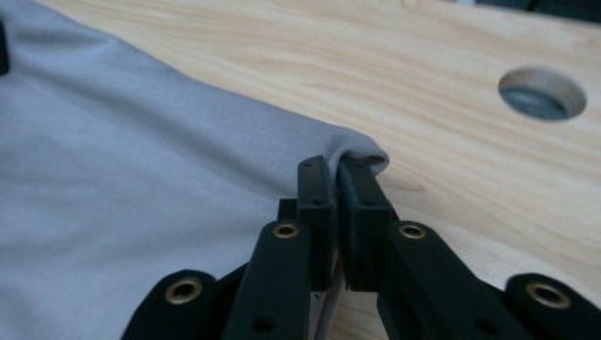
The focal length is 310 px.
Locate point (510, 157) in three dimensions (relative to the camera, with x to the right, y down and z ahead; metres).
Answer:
(0.123, -0.007, 0.178)

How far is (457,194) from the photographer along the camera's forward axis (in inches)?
6.68

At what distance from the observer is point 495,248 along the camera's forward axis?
152mm

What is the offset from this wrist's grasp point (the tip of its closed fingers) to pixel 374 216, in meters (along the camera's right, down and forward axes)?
(0.009, 0.005, -0.038)

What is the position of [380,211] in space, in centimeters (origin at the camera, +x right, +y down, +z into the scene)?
(1.9, 1.0, 7.4)

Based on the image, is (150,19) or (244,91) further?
(150,19)

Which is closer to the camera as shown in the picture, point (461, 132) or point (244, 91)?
point (461, 132)

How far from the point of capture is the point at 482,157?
0.180 meters

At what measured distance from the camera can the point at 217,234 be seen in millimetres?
156

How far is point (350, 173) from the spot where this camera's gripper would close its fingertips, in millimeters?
24

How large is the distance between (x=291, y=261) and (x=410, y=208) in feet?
0.405

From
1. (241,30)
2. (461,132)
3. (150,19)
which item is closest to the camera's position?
(461,132)

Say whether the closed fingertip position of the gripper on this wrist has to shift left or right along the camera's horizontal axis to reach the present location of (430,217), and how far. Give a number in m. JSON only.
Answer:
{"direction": "right", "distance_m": 0.061}

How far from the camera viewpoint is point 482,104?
202 mm

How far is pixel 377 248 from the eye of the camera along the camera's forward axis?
77mm

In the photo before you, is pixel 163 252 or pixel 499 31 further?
pixel 499 31

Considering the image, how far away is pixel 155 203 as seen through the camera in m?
0.176

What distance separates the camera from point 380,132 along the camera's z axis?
0.651ft

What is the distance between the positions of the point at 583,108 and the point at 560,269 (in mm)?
111

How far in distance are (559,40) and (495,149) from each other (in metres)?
0.120

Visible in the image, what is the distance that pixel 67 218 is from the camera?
181 millimetres

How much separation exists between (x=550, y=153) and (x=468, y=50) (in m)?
0.099

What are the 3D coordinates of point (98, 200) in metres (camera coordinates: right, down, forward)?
(-0.122, 0.019, 0.186)

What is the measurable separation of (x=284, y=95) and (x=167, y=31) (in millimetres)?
150

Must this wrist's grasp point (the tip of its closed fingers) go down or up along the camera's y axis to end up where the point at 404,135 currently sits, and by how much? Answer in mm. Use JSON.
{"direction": "up", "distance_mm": 28}

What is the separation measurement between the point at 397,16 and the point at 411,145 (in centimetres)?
13.8

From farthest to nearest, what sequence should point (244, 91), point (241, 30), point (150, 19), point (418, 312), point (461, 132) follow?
point (150, 19)
point (241, 30)
point (244, 91)
point (461, 132)
point (418, 312)
